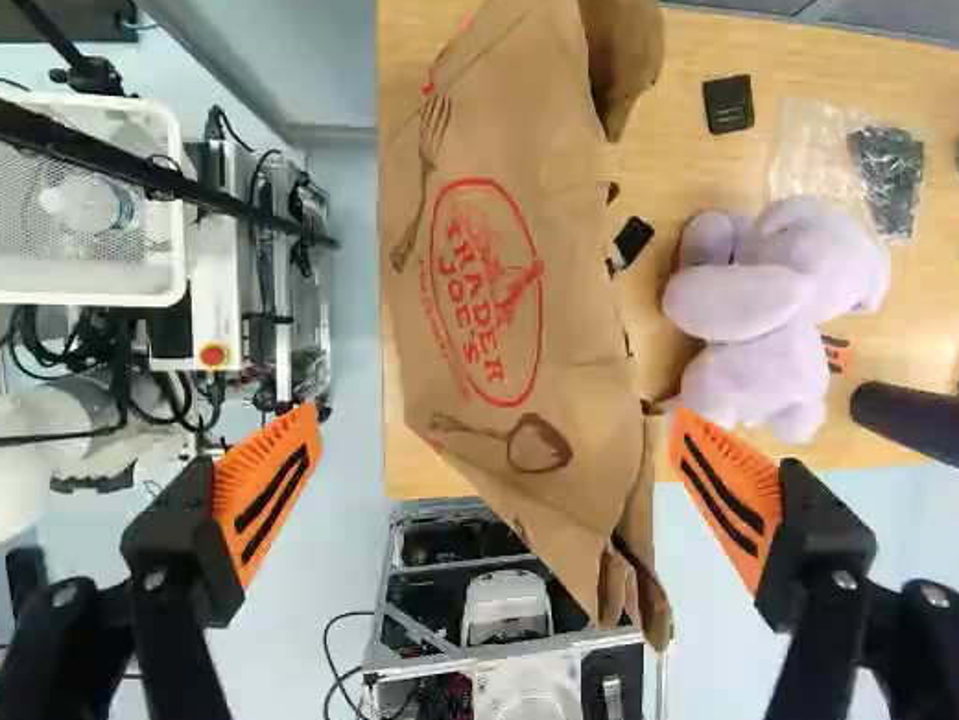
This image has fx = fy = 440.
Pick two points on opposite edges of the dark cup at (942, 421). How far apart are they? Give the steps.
Physical size ≈ 7.8 cm
Opposite edges: (935, 458), (948, 395)
Size in pixels = √((948 − 935)² + (458 − 395)²) = 64 px
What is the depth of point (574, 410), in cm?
27.4
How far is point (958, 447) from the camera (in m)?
0.496
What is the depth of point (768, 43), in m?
0.559
